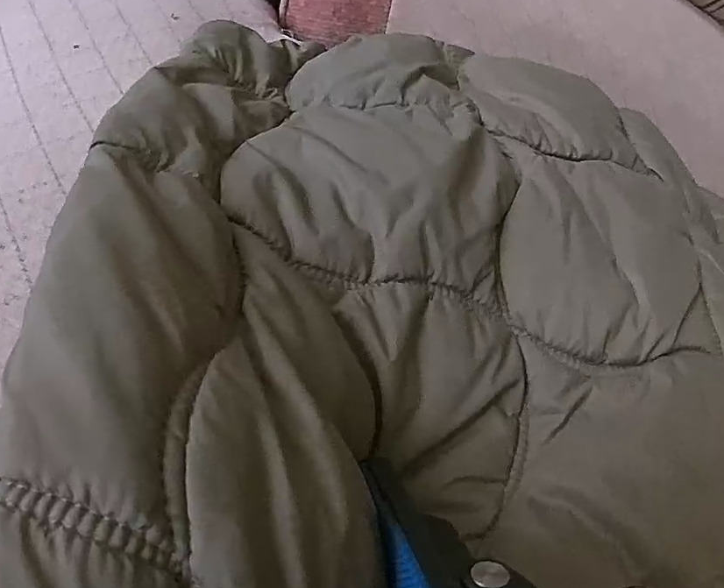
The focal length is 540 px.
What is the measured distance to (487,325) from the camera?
159mm

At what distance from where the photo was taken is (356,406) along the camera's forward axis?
12.6 centimetres

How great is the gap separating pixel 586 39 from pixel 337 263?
0.491 metres

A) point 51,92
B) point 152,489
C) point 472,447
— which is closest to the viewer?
point 152,489

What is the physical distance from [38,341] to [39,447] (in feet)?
0.077

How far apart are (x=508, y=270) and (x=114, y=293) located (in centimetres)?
12.3

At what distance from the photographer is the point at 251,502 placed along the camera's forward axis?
0.298 feet

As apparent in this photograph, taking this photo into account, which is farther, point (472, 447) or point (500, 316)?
point (500, 316)

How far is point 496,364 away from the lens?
15.2cm

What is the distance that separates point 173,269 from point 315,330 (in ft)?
0.121

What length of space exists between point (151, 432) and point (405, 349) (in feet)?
0.238

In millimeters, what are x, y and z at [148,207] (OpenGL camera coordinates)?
(-52, 22, -124)

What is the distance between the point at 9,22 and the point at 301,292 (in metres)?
0.419

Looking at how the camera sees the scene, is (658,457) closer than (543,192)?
Yes

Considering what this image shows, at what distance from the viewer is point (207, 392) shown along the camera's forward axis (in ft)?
0.335

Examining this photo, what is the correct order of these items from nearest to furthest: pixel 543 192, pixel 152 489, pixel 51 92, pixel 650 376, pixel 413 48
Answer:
pixel 152 489
pixel 650 376
pixel 543 192
pixel 413 48
pixel 51 92

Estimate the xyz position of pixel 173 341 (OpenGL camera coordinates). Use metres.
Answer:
(-0.038, -0.010, -0.105)

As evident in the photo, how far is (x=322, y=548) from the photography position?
0.305 feet

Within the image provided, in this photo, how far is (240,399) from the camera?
105mm

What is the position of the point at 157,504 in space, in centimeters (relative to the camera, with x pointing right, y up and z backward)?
(-3.4, -3.7, -8.3)

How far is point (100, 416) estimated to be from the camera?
8.6 centimetres

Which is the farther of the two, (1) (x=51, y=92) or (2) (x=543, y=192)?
(1) (x=51, y=92)

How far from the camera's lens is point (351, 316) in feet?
0.462
